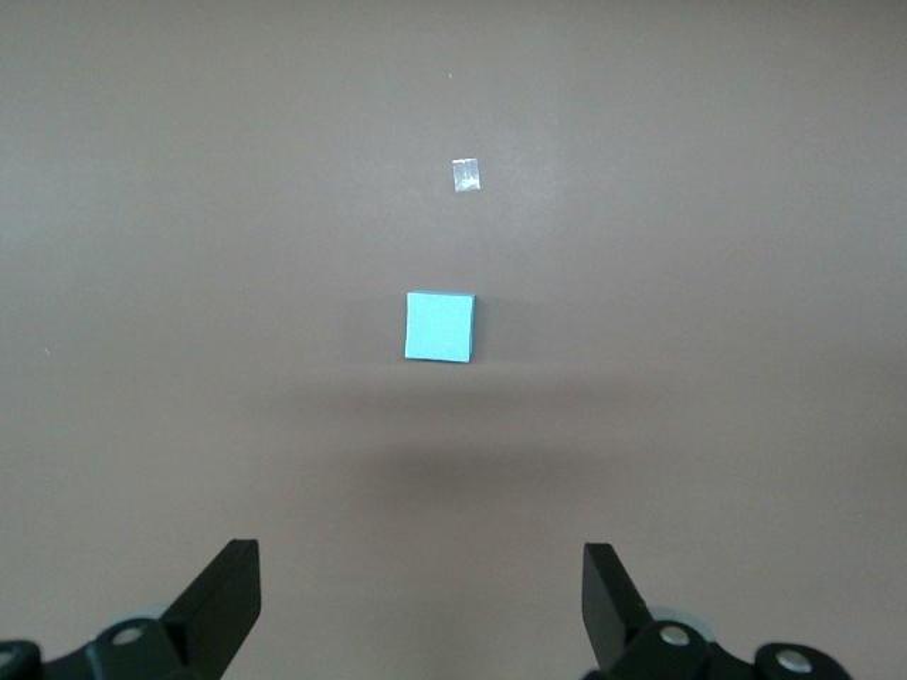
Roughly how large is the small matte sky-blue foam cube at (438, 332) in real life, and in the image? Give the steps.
Actual span ≈ 6.3 cm
Opposite edges: (437, 361), (441, 293)
Span in pixels = sqrt((441 - 437)^2 + (361 - 293)^2) = 68 px
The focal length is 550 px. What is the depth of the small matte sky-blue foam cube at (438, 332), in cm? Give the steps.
Depth = focal length * actual span / span in pixels = 550 * 6.3 / 68 = 51.0 cm
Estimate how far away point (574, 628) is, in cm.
58.8
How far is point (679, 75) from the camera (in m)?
0.508
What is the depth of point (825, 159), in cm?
51.4
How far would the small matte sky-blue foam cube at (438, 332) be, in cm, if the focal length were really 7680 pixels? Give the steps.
Depth = focal length * actual span / span in pixels = 7680 * 6.3 / 68 = 711.5 cm
